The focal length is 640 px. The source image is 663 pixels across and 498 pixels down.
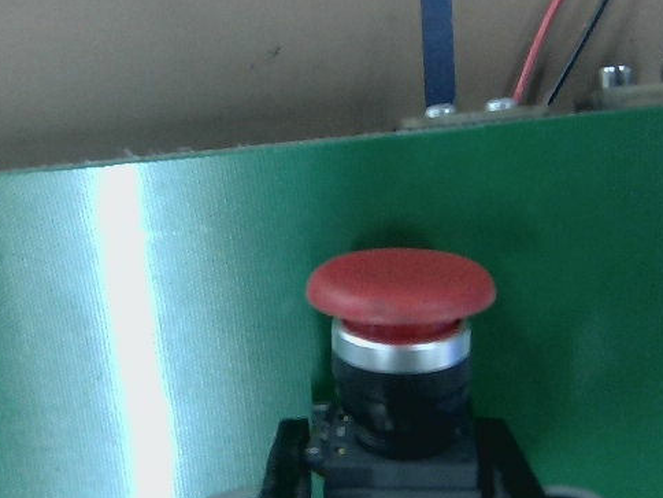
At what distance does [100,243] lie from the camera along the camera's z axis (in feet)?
0.531

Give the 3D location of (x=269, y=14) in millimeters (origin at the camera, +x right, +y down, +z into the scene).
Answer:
(-21, -80, 215)

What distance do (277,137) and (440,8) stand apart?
7.0cm

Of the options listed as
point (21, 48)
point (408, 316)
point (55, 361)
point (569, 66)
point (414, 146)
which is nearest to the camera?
point (408, 316)

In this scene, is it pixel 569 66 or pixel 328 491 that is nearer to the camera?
pixel 328 491

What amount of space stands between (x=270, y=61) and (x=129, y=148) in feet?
0.197

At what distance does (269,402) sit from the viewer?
0.543 ft

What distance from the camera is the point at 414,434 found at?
133 mm

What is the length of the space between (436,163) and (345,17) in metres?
0.088

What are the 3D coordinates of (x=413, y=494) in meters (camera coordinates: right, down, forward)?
(0.017, 0.050, 0.133)

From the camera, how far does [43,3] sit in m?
0.223

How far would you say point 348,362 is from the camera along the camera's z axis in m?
0.136

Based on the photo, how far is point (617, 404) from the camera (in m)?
0.156

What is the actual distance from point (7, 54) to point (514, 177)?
18.6 cm

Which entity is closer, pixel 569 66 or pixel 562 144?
pixel 562 144

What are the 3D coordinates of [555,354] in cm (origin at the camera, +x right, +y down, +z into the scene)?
(5.5, 2.6, 15.5)

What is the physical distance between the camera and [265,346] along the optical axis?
0.163 metres

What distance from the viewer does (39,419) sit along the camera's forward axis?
0.173 meters

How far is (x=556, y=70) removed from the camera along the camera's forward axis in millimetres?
207

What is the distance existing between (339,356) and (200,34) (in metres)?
0.134

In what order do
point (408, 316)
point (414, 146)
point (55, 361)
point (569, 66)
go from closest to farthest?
point (408, 316), point (414, 146), point (55, 361), point (569, 66)

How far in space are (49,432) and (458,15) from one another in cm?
17.6

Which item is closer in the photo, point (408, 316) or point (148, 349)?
point (408, 316)
